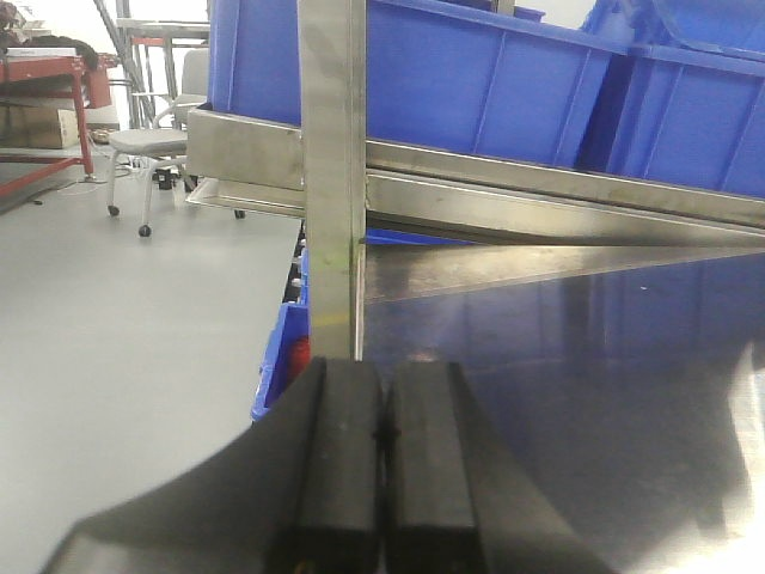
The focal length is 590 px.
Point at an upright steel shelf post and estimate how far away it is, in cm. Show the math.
Location: (331, 181)
Opposite edges: (305, 180), (366, 179)
Size in pixels = √((366 − 305)² + (180 − 179)²) = 61 px
Physical size ≈ 6.4 cm
Distance from the camera = focal length × physical size ÷ size in pixels = 590 × 6.4 ÷ 61 = 61.9 cm
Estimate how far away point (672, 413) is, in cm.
35.2
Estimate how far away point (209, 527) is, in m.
0.06
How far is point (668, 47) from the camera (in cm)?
65.4
